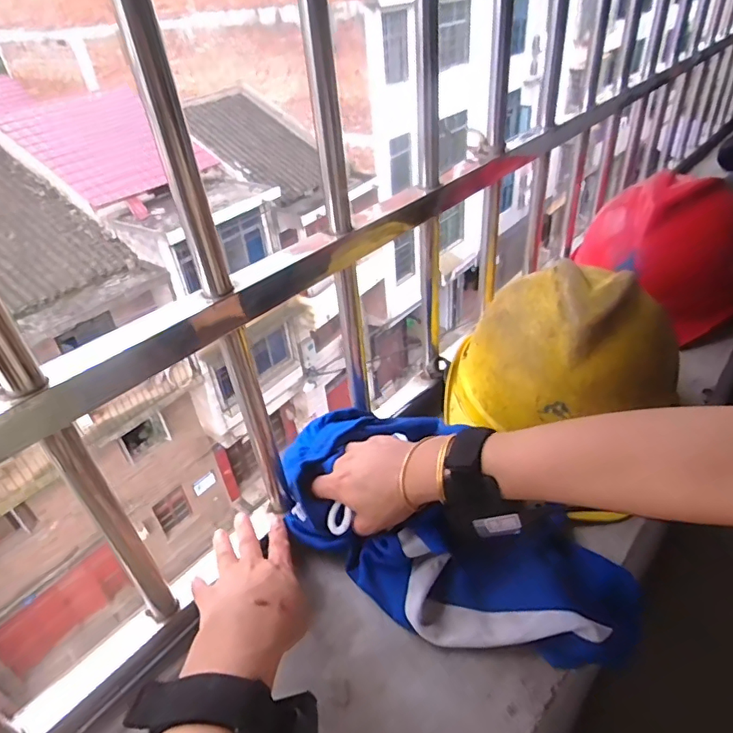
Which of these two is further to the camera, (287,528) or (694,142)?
(694,142)

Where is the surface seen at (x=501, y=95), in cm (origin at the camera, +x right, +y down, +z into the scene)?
(13.2, -26.4, 50.2)

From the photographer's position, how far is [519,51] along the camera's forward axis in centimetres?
55.8

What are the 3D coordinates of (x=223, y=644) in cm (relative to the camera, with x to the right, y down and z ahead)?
(-7.6, 14.8, 27.6)

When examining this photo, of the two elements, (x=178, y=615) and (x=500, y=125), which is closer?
(x=178, y=615)

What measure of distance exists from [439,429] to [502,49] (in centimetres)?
35.7

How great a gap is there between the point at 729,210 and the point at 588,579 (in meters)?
0.496

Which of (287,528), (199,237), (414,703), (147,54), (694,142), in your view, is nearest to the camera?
(147,54)

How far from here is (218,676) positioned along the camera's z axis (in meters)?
0.258

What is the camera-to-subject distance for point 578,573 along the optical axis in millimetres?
393

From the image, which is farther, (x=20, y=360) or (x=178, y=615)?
(x=178, y=615)

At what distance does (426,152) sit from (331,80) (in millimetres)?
136

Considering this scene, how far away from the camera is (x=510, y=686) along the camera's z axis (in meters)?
0.348

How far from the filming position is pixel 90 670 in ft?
1.209

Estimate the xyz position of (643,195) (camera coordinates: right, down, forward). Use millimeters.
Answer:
(344, -212, 641)

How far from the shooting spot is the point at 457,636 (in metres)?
0.369

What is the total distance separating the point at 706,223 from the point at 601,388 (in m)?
0.336

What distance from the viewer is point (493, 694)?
1.128 feet

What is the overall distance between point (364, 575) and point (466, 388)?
20.5 centimetres

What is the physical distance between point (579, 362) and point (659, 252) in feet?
0.961

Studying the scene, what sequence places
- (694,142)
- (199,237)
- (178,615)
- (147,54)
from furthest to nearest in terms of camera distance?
(694,142)
(178,615)
(199,237)
(147,54)

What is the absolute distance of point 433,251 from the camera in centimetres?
50.3

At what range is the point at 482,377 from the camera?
49.2cm
